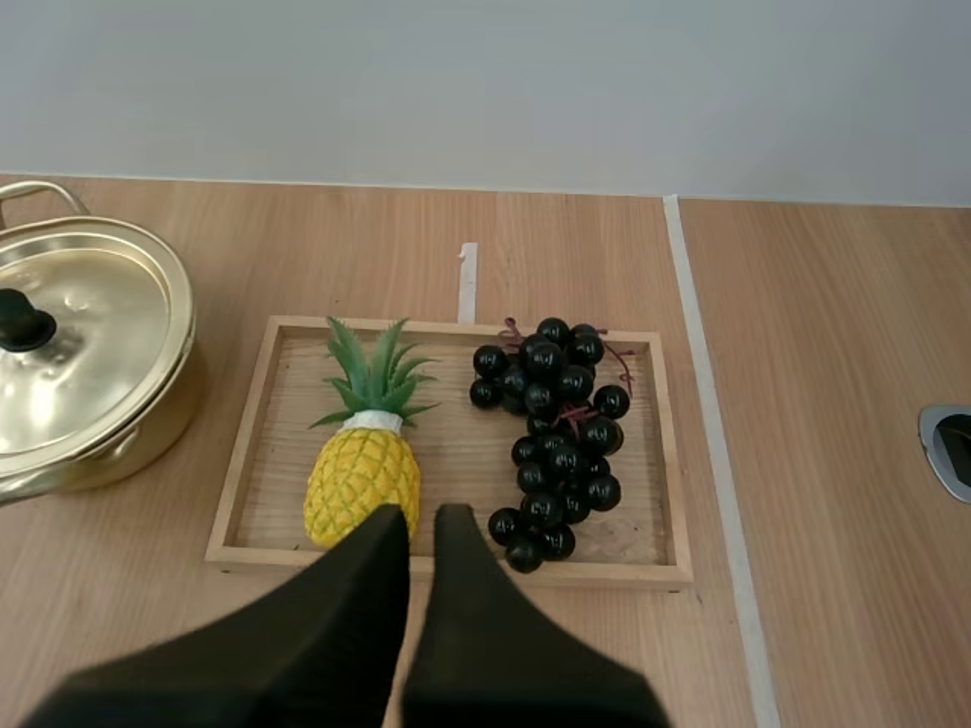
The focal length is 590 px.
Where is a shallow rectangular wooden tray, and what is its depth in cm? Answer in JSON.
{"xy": [631, 546], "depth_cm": 33.4}
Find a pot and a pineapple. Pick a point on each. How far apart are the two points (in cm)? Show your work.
Pot: at (99, 364), depth ≈ 31.1 cm
Pineapple: at (366, 469), depth ≈ 29.4 cm
Gap in the image plane ≈ 15.6 cm
Depth gap = 31.1 - 29.4 = 1.7 cm
Straight-line distance = √(gap in the image plane² + depth gap²) = √(15.6² + 1.7²) = 15.7 cm
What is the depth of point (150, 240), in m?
0.352
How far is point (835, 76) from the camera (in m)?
0.390
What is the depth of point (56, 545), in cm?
33.5
